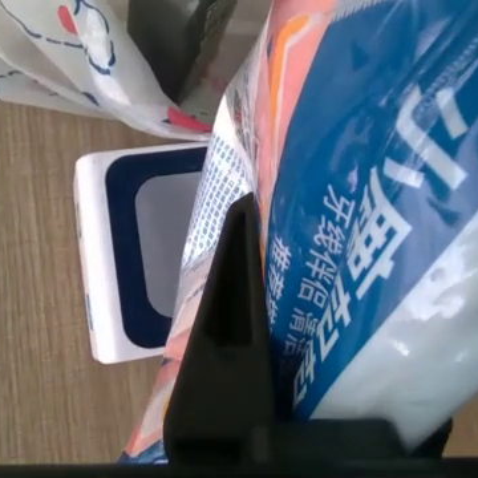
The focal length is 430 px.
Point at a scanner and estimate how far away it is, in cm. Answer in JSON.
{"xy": [125, 252], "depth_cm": 18.7}
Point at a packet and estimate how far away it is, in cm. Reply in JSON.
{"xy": [437, 199], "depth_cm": 5.3}
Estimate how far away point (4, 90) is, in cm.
22.7
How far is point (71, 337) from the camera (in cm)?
22.6
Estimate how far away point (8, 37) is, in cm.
21.3
